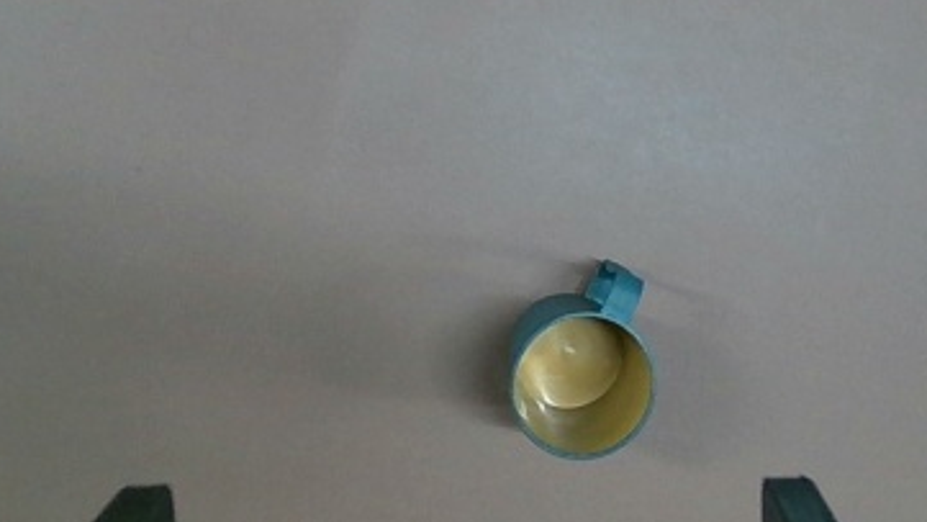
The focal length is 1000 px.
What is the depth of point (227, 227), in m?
0.636
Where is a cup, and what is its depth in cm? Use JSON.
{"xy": [581, 371], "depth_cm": 64.0}
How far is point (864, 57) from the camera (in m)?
0.659
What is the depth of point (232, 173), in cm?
63.6
